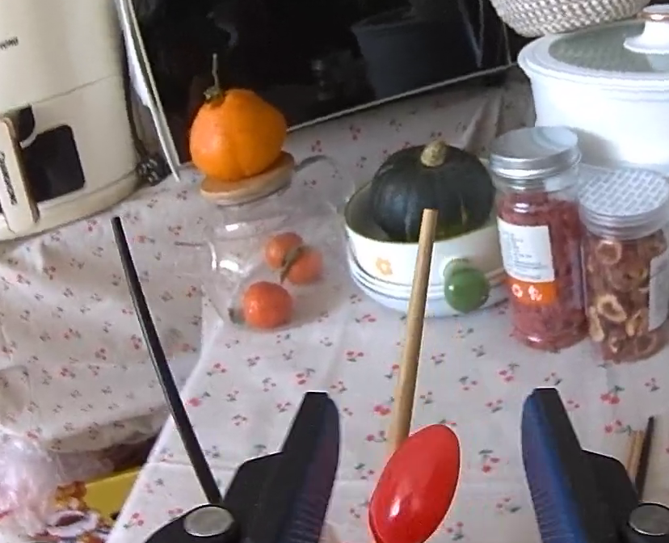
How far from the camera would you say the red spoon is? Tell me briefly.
Somewhere near 16.9cm.

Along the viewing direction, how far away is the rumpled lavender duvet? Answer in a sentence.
I can't tell, because I don't see any rumpled lavender duvet.

